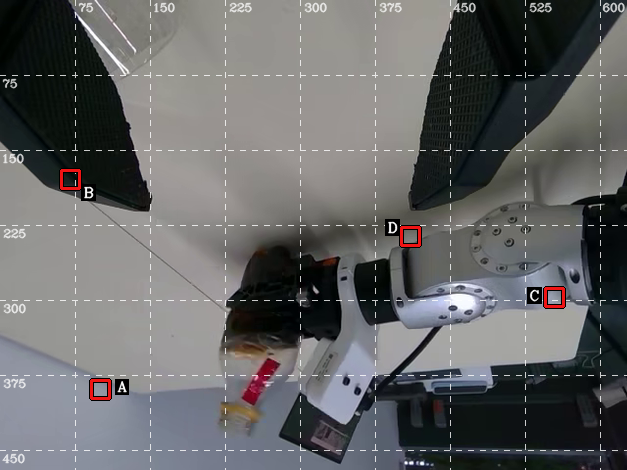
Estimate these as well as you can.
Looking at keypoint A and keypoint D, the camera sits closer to keypoint D.
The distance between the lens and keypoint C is 216 mm.
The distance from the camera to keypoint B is 74 mm.
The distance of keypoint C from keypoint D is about 125 mm.
